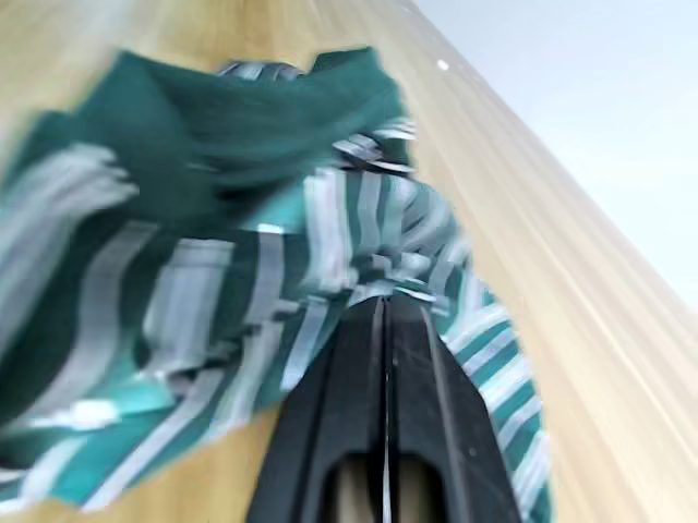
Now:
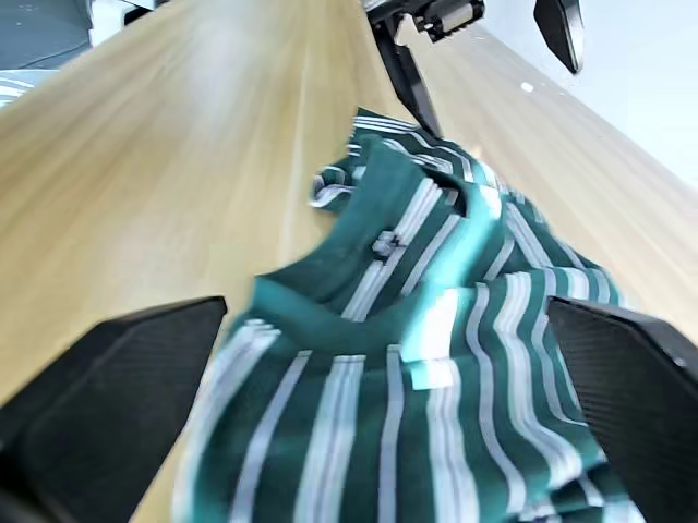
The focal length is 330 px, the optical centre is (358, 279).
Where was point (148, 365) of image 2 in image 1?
on the gripper
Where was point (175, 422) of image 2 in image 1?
on the gripper
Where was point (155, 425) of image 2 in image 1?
on the gripper
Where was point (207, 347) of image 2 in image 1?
on the gripper
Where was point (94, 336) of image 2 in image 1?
on the gripper
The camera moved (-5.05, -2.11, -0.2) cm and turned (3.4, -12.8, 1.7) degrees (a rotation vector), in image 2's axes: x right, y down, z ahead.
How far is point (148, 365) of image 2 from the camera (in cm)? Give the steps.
Match in image 1: it moves with the camera, so can't triangulate
Depth by eye: about 6.4 cm
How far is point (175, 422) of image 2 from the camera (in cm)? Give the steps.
Match in image 1: it moves with the camera, so can't triangulate
Depth by eye: about 7.4 cm
